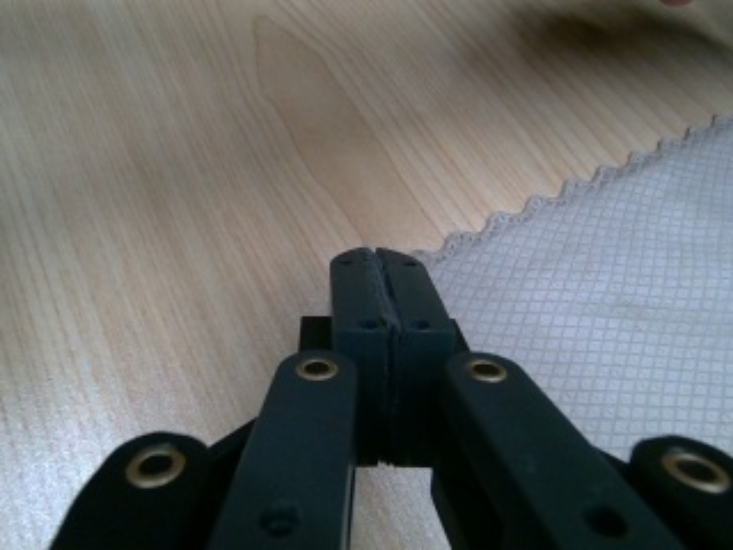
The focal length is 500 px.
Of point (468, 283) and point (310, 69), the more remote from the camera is point (310, 69).
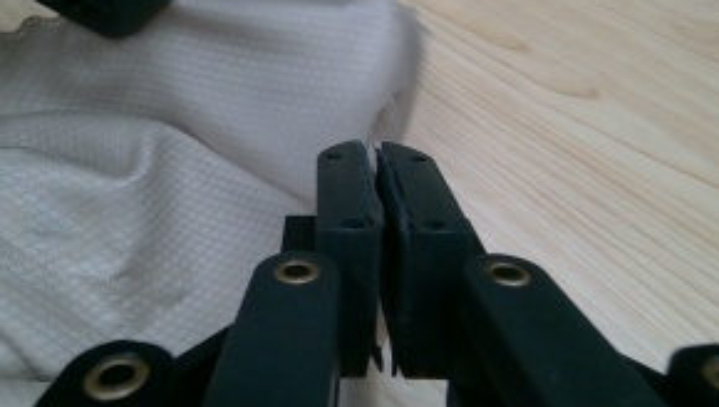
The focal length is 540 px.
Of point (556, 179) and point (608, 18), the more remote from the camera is point (608, 18).
